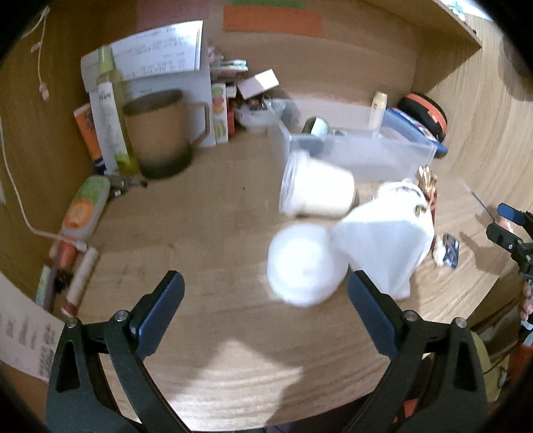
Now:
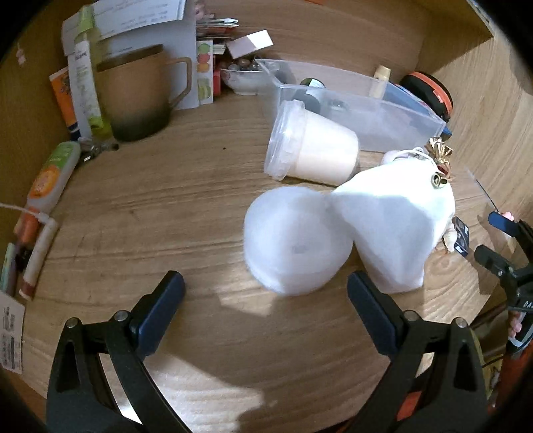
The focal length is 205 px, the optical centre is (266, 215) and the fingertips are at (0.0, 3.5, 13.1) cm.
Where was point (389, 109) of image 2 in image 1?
[386, 139]
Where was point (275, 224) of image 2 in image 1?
[290, 254]
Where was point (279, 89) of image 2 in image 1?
[288, 140]
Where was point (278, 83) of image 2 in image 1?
[286, 132]
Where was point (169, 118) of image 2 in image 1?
[191, 157]
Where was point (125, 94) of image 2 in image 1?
[151, 137]
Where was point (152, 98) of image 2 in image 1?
[176, 142]
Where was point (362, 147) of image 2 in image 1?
[361, 180]
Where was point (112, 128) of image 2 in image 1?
[139, 166]
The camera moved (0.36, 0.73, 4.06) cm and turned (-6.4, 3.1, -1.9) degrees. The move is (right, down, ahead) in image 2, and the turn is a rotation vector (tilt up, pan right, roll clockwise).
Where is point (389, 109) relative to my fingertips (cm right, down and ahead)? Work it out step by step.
In image 1: (386, 139)
Lens distortion: too large to triangulate
Estimated depth ≈ 17.5 cm
Right of the camera ≈ 13.8 cm
Down from the camera ≈ -11.9 cm
From the fingertips = (right, down, depth) − fingertips = (13.8, -11.9, 17.5) − (0.0, 3.5, 13.1) = (13.8, -15.4, 4.4) cm
Would the fingertips close on that exact spot? no
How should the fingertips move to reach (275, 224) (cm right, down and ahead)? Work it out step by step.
In image 1: (290, 254)
Lens distortion: small
Corrected for the turn = (290, 254) rotated by (6.4, -3.1, 1.9) degrees = (278, 231)
Parallax in y = 231 − 224 = 7 px, too small to triangulate
Estimated depth ≈ 10.9 cm
Right of the camera = (x − centre x) × depth / focal length = (275 − 266) × 10.9 / 205 = 0.5 cm
Down from the camera = (y − centre y) × depth / focal length = (224 − 215) × 10.9 / 205 = 0.5 cm
From the fingertips = (right, down, depth) − fingertips = (0.5, 0.5, 10.9) − (0.0, 3.5, 13.1) = (0.5, -3.0, -2.2) cm
Would the fingertips close on that exact spot? no
